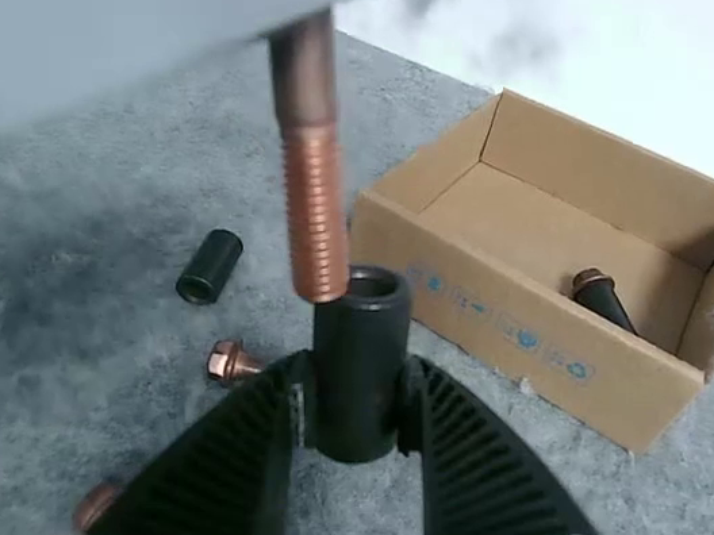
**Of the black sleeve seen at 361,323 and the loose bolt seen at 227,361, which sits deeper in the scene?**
The loose bolt, it's more distant.

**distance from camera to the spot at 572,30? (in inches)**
Depth: 16.4 in.

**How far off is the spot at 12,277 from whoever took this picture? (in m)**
About 0.267 m from the camera.

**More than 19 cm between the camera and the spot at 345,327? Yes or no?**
no

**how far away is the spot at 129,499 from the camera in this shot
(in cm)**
Around 8.5 cm.

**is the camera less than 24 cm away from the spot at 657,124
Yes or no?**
no

